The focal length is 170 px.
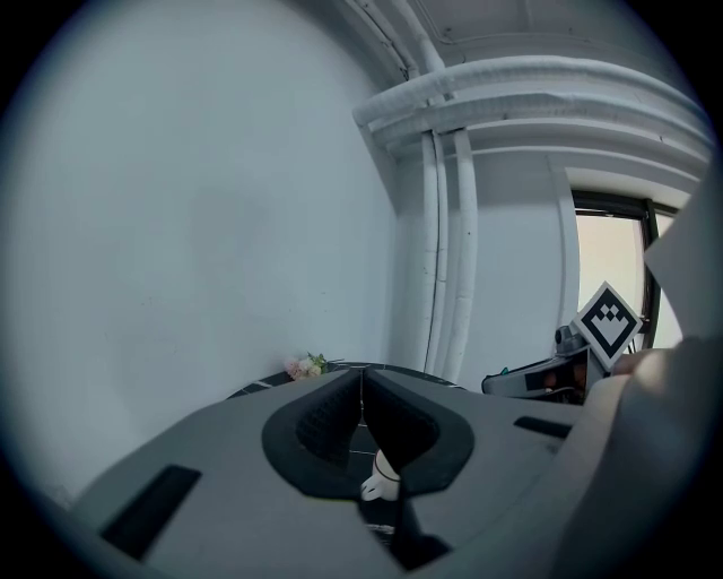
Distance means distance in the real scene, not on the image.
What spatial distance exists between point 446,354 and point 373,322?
0.475 meters

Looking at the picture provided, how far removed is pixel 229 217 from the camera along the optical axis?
0.405 m

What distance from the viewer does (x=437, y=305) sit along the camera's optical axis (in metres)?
0.861

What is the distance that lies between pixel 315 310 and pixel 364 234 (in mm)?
503

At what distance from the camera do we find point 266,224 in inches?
19.65

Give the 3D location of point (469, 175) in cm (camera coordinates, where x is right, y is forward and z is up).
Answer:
(58.3, 73.8, 61.3)

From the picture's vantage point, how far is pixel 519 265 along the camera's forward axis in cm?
79.7

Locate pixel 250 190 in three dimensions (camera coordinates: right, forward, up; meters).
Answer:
(-0.351, 0.438, 0.309)

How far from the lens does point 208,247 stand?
0.368 m

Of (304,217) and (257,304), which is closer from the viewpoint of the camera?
(257,304)

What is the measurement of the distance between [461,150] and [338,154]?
2.308 ft

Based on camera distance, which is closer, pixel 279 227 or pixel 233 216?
pixel 233 216

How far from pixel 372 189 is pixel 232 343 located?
1045mm

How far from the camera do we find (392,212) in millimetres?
1183

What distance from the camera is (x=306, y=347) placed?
673 mm

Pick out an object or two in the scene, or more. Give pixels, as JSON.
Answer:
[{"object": "cup", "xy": [382, 481]}]

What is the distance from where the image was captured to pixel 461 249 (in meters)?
0.778

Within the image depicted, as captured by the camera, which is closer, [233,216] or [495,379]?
[495,379]
